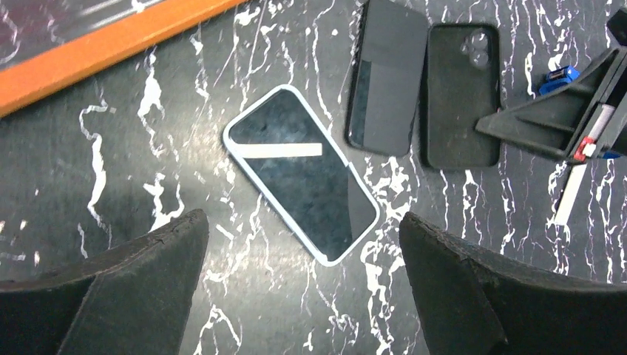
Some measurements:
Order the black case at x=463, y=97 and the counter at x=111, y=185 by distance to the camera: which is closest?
the counter

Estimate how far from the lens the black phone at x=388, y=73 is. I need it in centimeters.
30.7 centimeters

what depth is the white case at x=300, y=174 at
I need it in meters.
0.269 meters

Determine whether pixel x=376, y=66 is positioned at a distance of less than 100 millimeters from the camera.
no

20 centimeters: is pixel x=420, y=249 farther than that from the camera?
no

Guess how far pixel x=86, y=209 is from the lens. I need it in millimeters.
222 millimeters

